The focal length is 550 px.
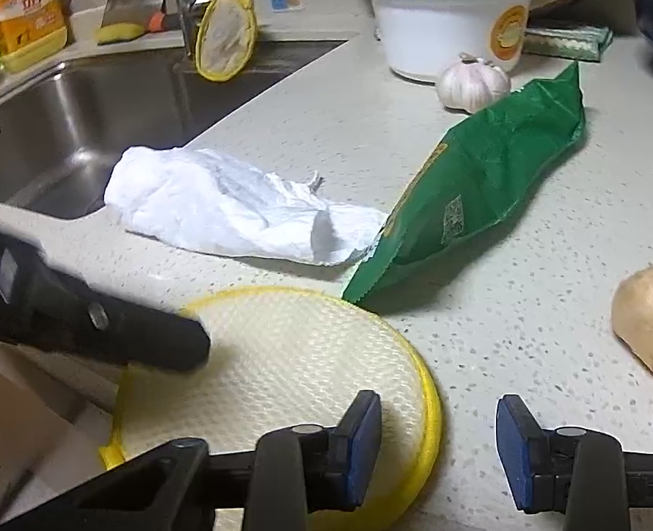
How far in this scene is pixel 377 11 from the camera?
406mm

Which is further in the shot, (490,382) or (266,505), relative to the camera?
(490,382)

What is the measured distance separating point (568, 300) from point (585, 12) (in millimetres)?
447

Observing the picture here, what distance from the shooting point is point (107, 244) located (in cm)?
30.6

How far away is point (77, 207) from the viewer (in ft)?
2.767

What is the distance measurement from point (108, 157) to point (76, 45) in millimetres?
253

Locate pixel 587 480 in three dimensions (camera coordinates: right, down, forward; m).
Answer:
(0.039, 0.034, 0.073)

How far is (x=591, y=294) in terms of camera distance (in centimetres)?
20.8

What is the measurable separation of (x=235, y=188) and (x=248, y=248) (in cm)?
3.9

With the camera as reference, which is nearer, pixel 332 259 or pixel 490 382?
pixel 490 382

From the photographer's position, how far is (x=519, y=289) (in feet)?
0.715

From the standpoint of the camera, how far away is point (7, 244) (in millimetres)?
116

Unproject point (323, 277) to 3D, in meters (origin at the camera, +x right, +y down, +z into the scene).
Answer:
(-0.001, 0.006, 0.246)

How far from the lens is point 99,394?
0.703 feet

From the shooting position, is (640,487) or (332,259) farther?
(332,259)

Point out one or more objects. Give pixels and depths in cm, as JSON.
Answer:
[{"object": "dark bar", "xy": [61, 294], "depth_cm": 12.9}, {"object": "garlic bulb", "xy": [472, 85], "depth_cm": 34.2}, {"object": "crumpled white tissue", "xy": [222, 206], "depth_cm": 25.3}, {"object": "green snack bag", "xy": [486, 176], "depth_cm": 24.0}, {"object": "sink", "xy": [45, 134], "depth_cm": 87.9}, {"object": "white disposable bowl", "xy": [448, 23], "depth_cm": 36.3}]

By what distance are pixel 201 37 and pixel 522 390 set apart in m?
0.602

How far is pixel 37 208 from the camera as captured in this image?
85.3 centimetres
